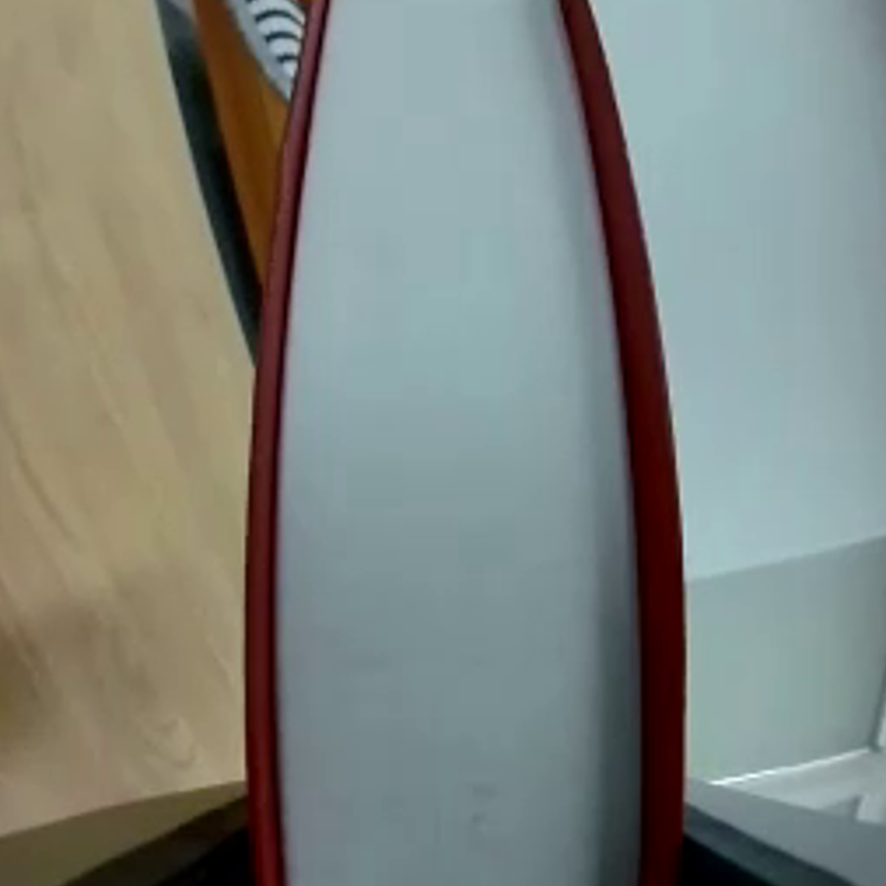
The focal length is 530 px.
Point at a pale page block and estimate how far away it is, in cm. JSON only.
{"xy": [453, 663], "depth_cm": 7.9}
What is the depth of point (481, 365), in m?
0.08
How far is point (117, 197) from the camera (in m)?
0.29
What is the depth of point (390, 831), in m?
0.08
